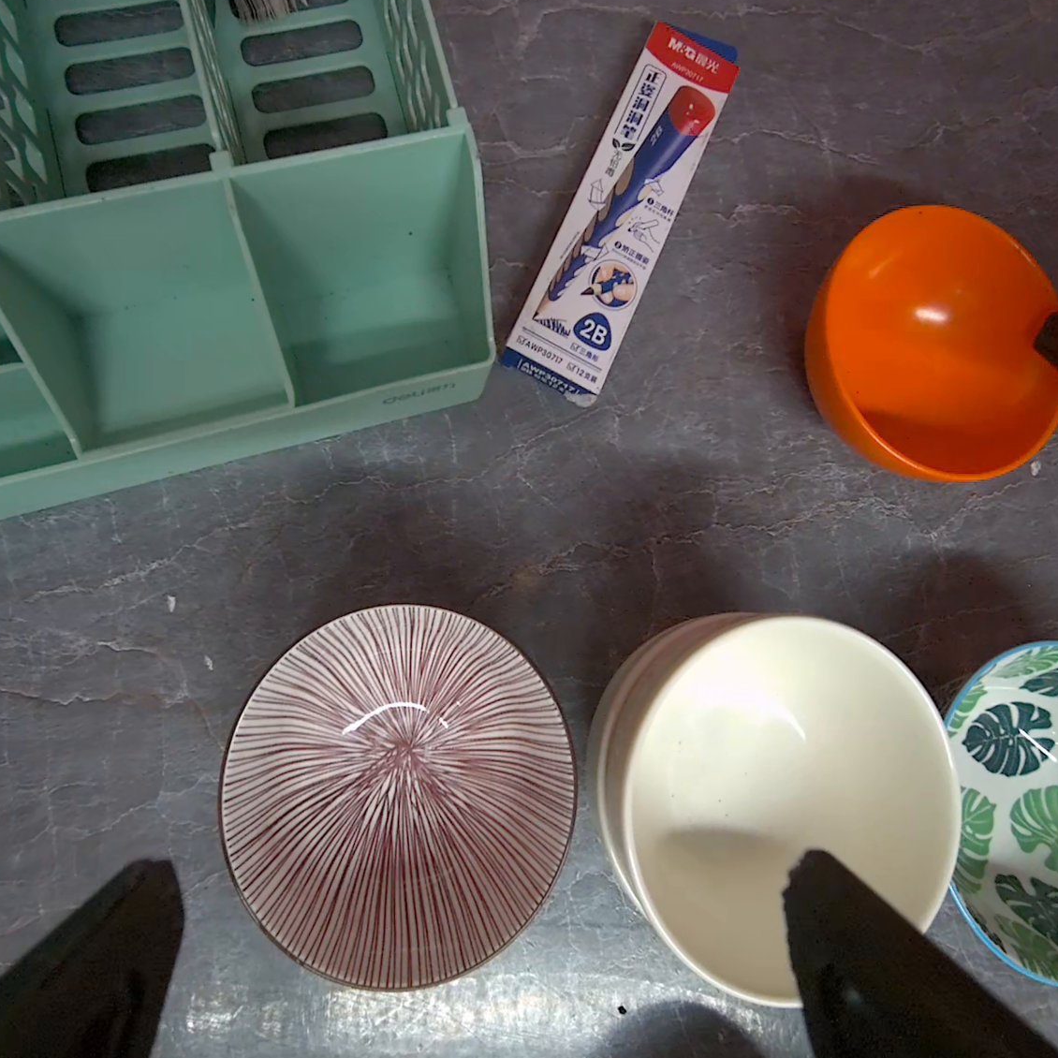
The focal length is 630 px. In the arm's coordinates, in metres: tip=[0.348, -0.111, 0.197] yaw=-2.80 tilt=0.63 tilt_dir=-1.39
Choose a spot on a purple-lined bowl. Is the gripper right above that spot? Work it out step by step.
Purple-lined bowl: at (400, 798)
Going straight down, the gripper lands at: (434, 728)
Offset right in the picture ≈ -0.013 m
Offset up in the picture ≈ -0.024 m
Picture right, in the arm's axes = (cos(yaw), sin(yaw)) = (cos(-2.80), sin(-2.80)) = (-0.942, -0.335)
Picture up, in the arm's axes = (-sin(yaw), cos(yaw)) = (0.335, -0.942)
Move = offset right × picture right + offset up × picture up = -0.013 × (-0.942, -0.335) + (-0.024) × (0.335, -0.942) = (0.004, 0.027) m
Goal = tip + move = (0.348, -0.111) + (0.004, 0.027) = (0.352, -0.084) m
Distance to move = √(0.004² + 0.027²) = 0.027 m
Lined up (within 0.02 m)? 0.027 ≥ 0.02, so no
